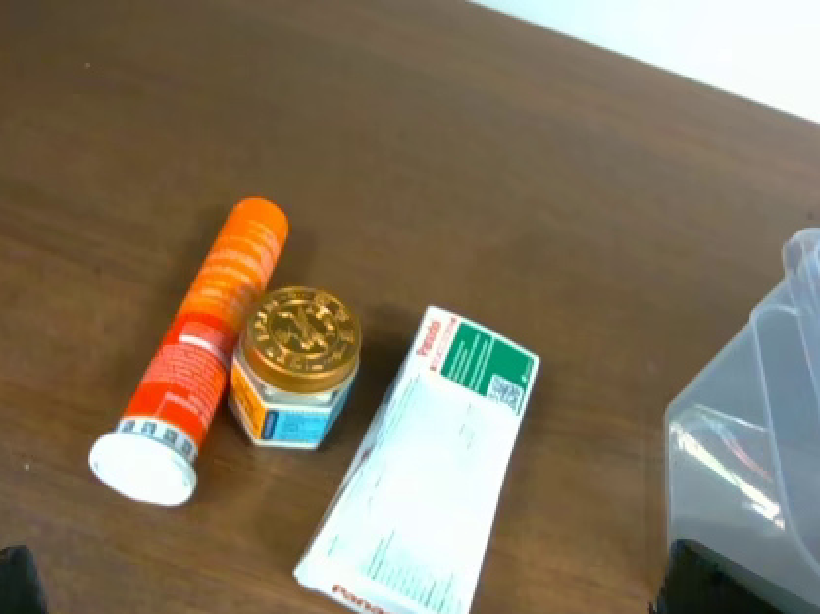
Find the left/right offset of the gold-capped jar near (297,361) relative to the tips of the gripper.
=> Compared with the fingertips, the gold-capped jar near (297,361) sits off to the side by 1.9 centimetres to the left.
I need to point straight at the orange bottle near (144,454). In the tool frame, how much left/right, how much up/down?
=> To center the orange bottle near (144,454) on the tool axis, the gripper moves 6.6 centimetres to the left and 4.2 centimetres down.
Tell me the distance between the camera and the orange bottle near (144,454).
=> The distance from the camera to the orange bottle near (144,454) is 19.7 centimetres.
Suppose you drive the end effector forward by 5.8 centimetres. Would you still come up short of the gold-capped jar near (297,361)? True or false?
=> true
